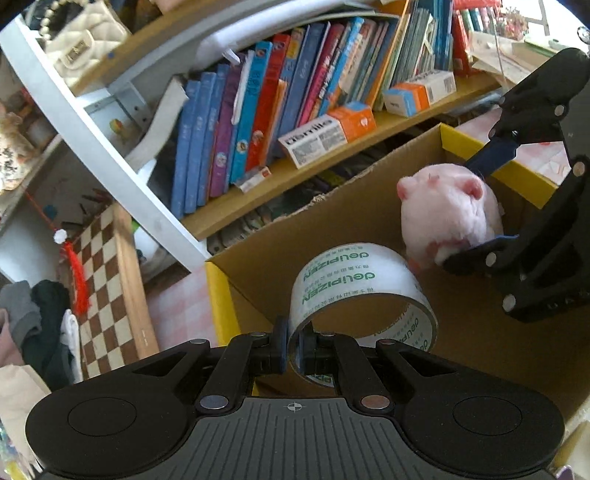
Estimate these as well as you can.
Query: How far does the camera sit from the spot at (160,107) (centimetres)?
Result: I'd estimate 29.1 cm.
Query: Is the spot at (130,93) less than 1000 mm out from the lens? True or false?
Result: True
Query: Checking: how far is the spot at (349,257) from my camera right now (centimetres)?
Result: The camera is 12.8 cm from the spot at (349,257).
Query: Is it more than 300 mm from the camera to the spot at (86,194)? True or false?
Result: True
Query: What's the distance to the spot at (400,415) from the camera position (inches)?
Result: Somewhere near 2.1 in.
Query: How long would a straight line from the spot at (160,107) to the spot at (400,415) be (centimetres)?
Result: My estimate is 38.8 cm.
